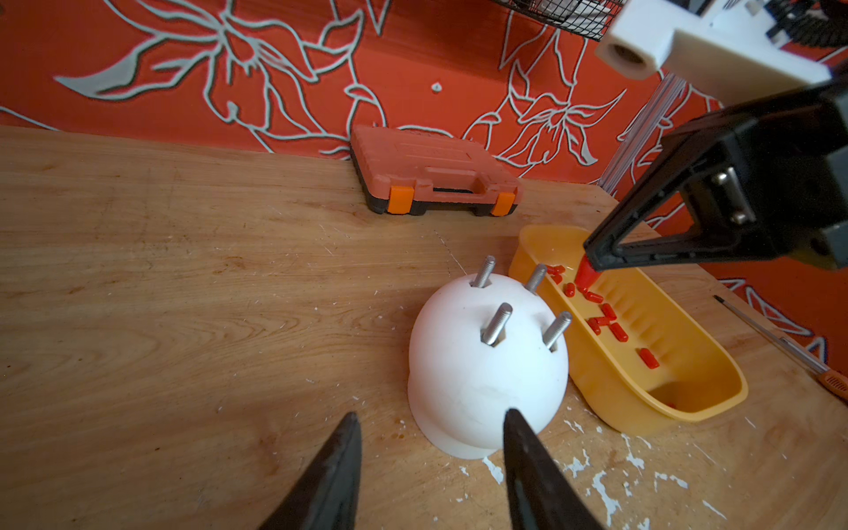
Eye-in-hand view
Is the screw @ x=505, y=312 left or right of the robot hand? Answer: right
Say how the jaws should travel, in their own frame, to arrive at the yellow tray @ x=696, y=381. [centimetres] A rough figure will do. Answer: 29 centimetres to the right; 17 centimetres down; 17 centimetres forward
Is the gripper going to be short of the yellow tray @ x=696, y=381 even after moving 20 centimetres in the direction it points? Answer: no
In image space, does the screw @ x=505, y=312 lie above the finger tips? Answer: yes
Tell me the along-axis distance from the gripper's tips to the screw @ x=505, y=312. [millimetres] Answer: 71 millimetres
